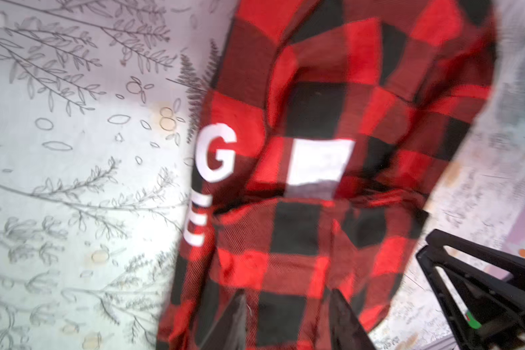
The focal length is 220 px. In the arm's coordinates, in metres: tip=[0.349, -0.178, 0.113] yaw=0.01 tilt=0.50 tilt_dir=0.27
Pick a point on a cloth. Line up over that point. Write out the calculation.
Cloth: at (346, 97)
Where the gripper would land: (239, 219)
Gap right in the image ≈ 0.077 m
Gap up in the image ≈ 0.072 m
Image right, in the arm's axes = (cos(yaw), sin(yaw)) = (cos(0.01), sin(0.01)) = (1.000, 0.010)
Image up, in the arm's axes = (-sin(yaw), cos(yaw)) = (-0.010, 1.000)
Move = gap right · image right + gap up · image up = 0.077 · (1.000, 0.010) + 0.072 · (-0.010, 1.000) = (0.076, 0.073) m
Target = tip + move = (0.349, -0.178) + (0.076, 0.073) = (0.425, -0.105) m
Distance to move = √(0.076² + 0.073²) = 0.105 m
Lined up before the move (within 0.02 m)? 0.105 ≥ 0.02, so no
